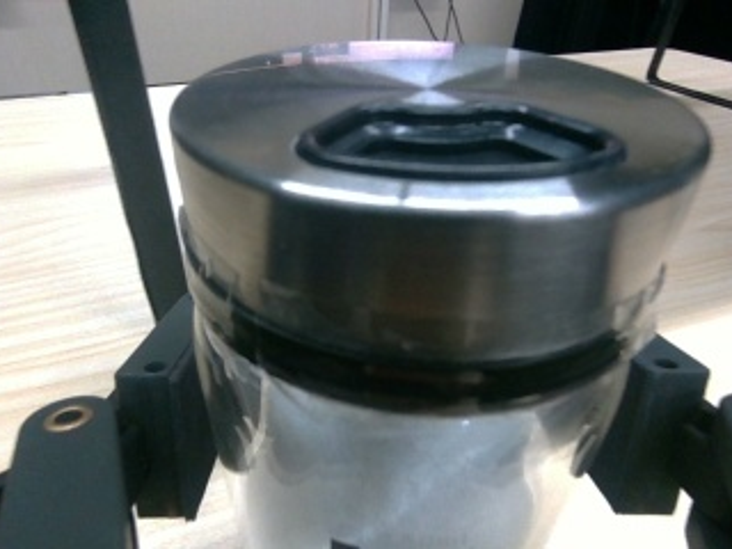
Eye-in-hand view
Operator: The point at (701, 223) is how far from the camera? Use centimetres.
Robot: Close to 27.9cm.
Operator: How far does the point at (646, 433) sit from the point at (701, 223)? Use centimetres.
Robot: Estimated: 25.4cm.
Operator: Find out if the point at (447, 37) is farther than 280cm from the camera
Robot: No
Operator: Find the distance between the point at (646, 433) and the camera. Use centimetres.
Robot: Maybe 7.5cm.
